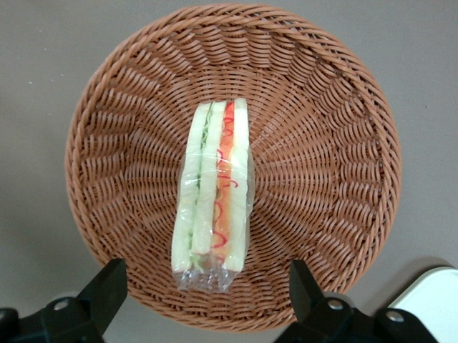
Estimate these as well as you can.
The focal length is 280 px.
Estimate the distance from the fingertips to the basket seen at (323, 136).
Answer: approximately 0.17 m
